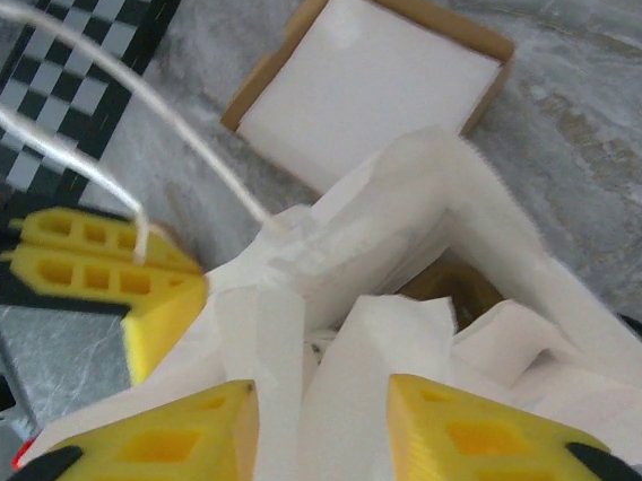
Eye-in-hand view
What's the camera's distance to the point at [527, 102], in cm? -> I'd estimate 43.5 cm.
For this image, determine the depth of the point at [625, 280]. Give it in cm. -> That's 38.6 cm.
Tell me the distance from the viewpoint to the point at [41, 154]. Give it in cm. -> It's 53.9 cm away.
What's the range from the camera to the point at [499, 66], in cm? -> 41.8 cm, roughly.
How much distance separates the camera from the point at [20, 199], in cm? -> Estimated at 14.9 cm.
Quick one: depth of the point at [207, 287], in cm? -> I'd say 16.5 cm.
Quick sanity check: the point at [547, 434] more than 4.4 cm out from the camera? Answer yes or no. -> Yes
